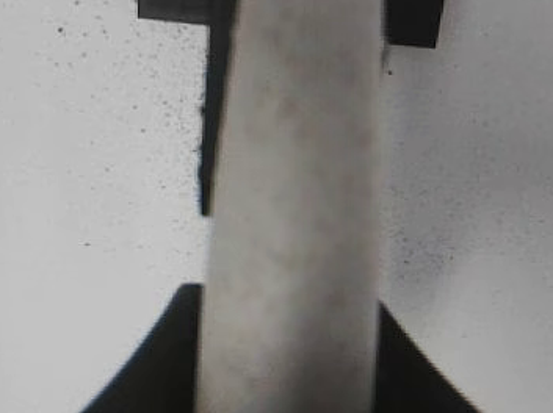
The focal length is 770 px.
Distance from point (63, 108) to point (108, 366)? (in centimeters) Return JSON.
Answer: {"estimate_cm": 8.9}
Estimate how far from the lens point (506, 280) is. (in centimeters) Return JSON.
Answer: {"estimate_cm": 23.4}
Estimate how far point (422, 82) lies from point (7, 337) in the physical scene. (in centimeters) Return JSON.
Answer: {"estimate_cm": 15.2}
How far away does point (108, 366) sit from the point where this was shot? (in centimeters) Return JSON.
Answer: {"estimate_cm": 25.3}
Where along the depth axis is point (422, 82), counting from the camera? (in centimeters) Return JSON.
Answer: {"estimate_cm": 20.6}
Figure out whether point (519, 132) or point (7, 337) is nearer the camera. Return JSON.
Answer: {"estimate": "point (519, 132)"}
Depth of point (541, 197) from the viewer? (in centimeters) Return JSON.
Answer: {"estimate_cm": 22.1}
